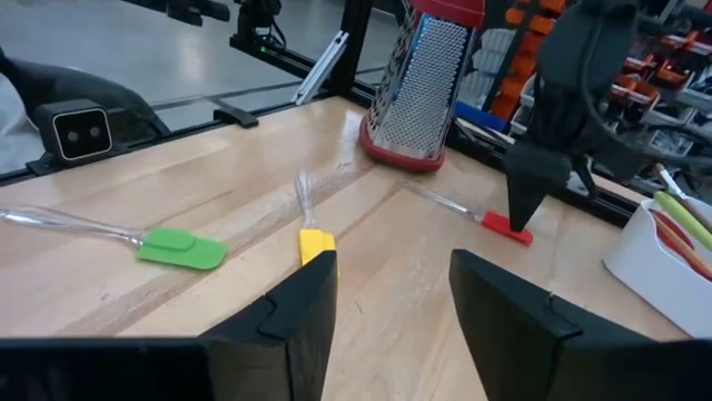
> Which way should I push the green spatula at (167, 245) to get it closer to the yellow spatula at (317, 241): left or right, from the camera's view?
right
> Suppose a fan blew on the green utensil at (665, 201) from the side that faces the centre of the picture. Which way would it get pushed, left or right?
right
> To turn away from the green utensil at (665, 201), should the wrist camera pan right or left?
left
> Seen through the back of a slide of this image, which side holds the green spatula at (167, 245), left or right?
right
